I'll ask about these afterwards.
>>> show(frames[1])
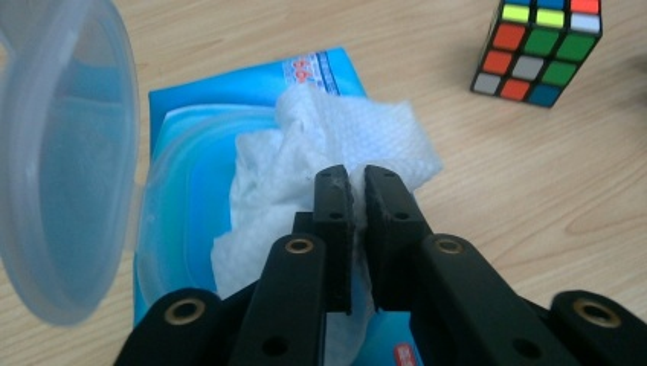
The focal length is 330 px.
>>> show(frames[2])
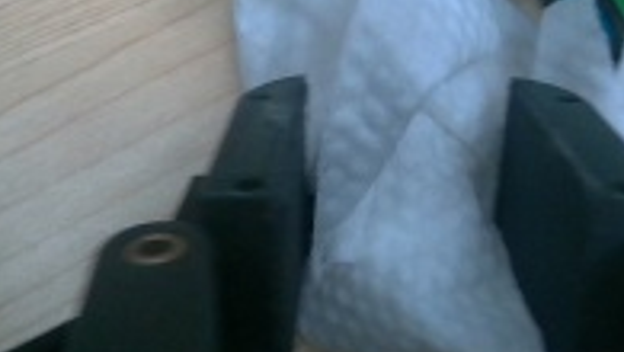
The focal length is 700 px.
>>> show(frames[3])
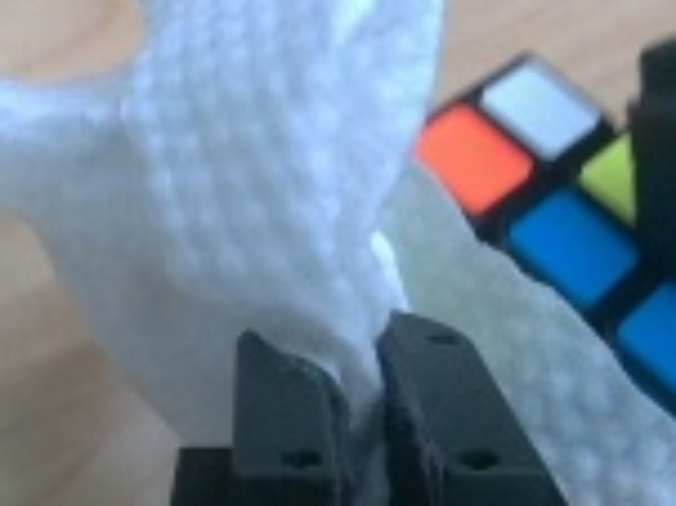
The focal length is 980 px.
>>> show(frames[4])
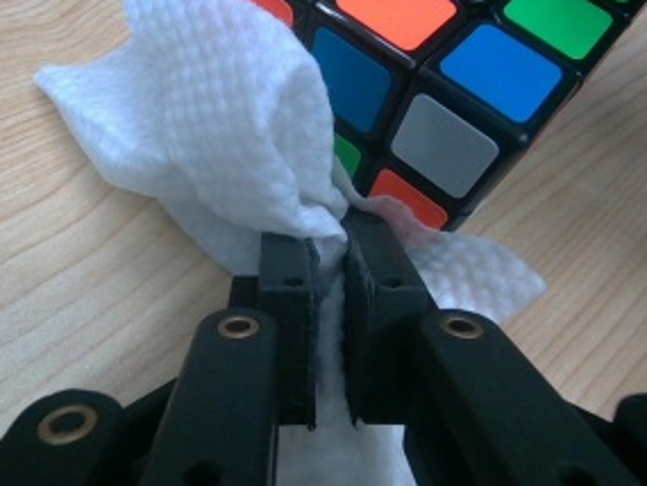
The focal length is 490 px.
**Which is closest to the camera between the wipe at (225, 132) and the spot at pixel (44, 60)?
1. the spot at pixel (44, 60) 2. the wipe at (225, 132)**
2

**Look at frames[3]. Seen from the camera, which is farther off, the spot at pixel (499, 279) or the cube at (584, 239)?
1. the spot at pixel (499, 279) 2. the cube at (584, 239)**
2

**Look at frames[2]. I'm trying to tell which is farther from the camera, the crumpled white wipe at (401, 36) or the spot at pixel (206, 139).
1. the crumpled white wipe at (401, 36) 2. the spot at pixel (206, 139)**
2

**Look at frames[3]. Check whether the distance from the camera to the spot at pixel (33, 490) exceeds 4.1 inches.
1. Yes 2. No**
1

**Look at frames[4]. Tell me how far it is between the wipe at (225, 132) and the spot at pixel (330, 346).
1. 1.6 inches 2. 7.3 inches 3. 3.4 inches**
1

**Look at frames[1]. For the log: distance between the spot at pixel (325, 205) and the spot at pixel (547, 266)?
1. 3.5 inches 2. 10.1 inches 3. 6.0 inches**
3

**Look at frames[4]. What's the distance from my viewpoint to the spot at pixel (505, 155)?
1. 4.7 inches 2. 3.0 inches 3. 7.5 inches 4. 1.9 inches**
2

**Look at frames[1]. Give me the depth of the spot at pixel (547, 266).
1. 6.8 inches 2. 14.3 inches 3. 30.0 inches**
1

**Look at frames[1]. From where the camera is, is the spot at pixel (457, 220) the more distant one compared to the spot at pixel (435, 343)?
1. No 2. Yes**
2

